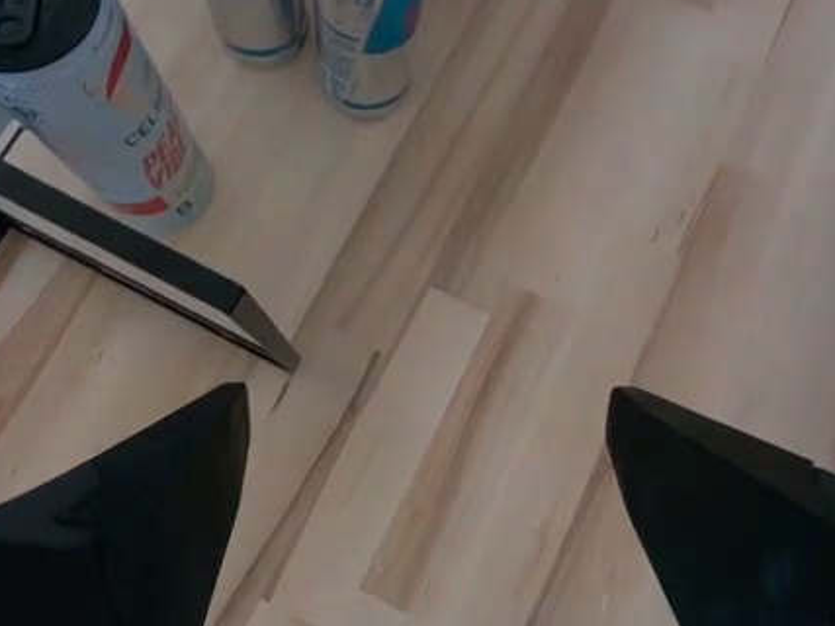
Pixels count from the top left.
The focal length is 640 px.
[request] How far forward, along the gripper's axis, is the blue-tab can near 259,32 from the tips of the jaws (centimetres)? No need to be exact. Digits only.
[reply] 27
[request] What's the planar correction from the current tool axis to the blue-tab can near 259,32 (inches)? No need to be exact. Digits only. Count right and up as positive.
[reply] (-3, 3)
